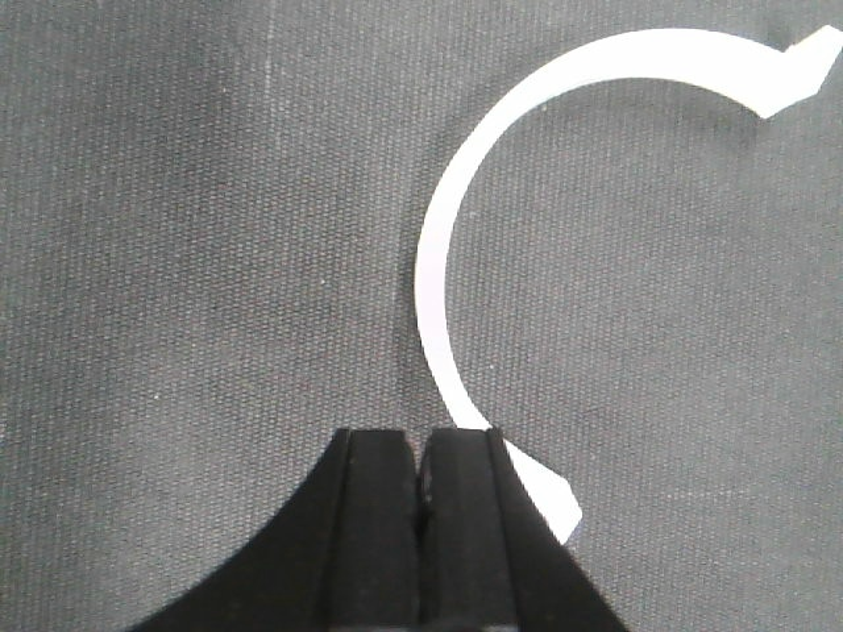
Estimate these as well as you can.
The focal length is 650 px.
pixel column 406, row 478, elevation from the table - 12 centimetres
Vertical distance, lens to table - 21 centimetres
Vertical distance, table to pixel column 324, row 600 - 15 centimetres
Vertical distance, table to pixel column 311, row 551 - 14 centimetres
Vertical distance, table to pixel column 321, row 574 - 14 centimetres
